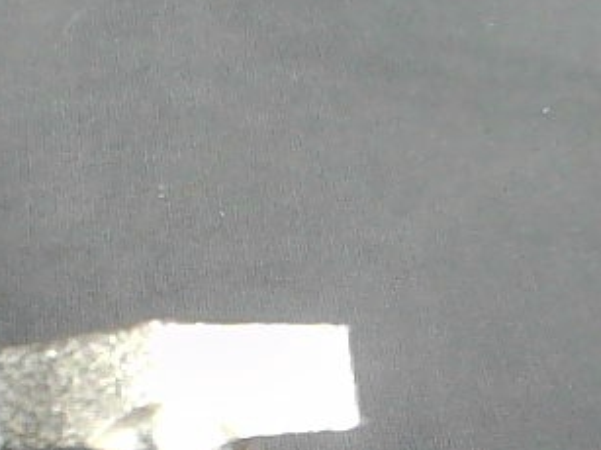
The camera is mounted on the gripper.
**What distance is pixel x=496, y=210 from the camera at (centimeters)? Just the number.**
56.6

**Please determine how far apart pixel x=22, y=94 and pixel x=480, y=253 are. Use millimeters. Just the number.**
285

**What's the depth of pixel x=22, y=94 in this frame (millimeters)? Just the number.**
576

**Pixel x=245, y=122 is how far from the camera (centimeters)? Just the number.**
58.1

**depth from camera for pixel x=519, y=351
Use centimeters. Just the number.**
52.1

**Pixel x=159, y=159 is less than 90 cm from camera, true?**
yes

